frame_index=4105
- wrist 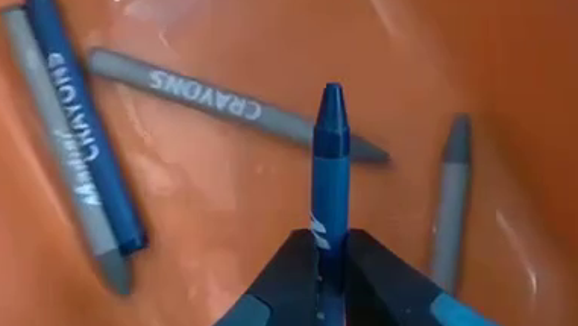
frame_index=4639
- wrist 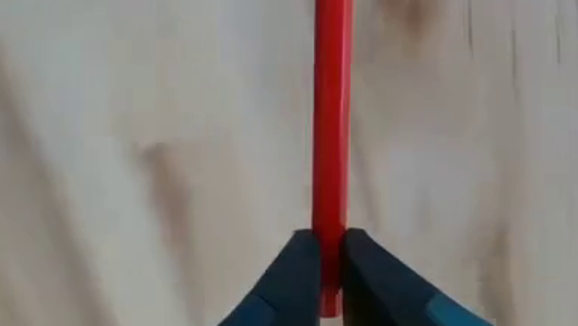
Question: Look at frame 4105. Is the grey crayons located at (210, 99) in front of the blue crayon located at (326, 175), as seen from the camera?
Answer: no

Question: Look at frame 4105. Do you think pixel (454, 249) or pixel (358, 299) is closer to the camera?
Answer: pixel (358, 299)

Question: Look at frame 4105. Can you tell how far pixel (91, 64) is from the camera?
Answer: 14.3cm

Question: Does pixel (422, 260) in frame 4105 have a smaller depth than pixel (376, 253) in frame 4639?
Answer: no

